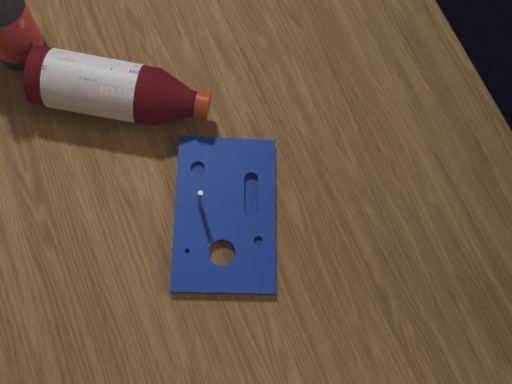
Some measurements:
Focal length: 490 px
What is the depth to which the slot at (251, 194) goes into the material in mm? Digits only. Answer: 7
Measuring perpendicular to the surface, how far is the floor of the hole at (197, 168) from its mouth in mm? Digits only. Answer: 4
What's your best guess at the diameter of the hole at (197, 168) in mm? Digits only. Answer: 14
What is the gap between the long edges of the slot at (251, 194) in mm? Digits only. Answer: 14
